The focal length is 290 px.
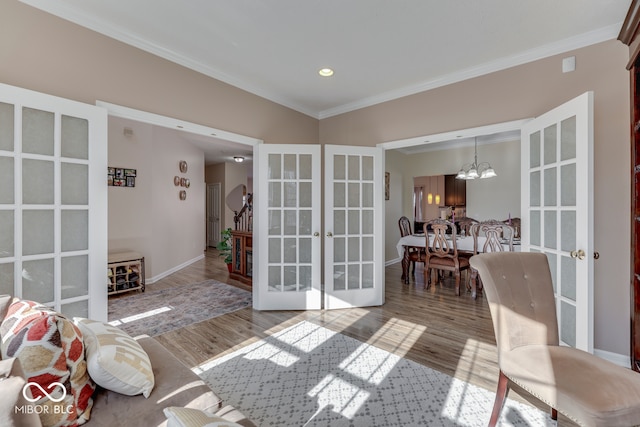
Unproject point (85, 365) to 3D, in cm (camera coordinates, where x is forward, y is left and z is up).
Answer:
(113, 93, -60)

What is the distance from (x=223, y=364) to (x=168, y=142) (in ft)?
15.0

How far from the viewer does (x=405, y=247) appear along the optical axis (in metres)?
5.03

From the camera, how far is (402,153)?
23.1ft

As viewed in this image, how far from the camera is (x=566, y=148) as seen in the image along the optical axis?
7.50 feet

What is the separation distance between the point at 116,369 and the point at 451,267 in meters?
4.19

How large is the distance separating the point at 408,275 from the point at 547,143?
9.89 ft

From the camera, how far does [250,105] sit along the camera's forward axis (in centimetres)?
354

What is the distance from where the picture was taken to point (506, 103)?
9.55 feet

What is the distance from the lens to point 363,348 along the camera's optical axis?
264 centimetres

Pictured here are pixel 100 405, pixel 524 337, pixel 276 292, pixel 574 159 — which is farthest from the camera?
pixel 276 292

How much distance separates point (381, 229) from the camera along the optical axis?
3.83 metres

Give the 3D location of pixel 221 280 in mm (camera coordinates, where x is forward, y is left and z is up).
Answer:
(5055, 1739, -1183)

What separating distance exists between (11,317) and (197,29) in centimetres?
237

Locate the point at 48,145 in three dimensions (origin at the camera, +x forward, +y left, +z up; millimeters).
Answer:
(2045, 1940, 486)

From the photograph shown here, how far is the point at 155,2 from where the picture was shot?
6.92 feet

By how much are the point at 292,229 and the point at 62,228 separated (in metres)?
2.18

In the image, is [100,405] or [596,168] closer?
[100,405]

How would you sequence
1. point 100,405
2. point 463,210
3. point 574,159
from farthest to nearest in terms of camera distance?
point 463,210
point 574,159
point 100,405

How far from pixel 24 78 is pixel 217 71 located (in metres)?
1.59

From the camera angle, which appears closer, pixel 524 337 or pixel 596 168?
pixel 524 337

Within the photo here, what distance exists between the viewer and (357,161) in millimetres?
3766

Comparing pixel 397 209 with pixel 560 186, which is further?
pixel 397 209
